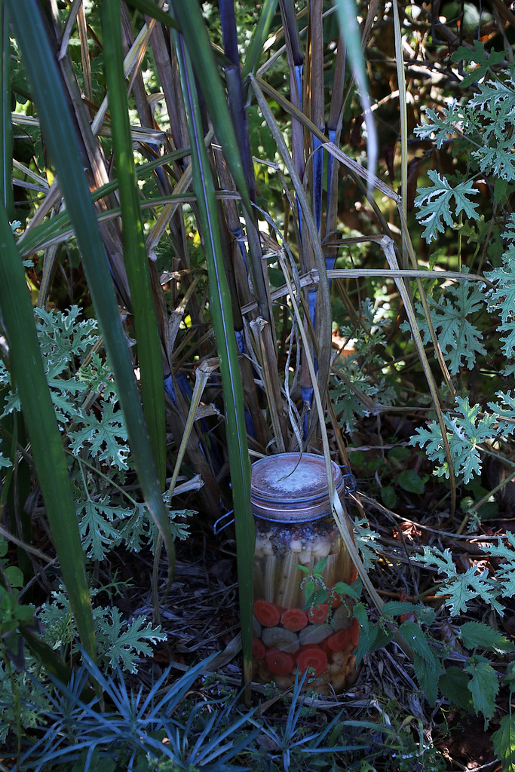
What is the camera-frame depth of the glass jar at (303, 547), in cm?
84.3
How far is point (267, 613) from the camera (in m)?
0.854
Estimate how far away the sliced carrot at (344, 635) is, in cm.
86.9
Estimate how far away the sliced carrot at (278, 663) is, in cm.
85.5
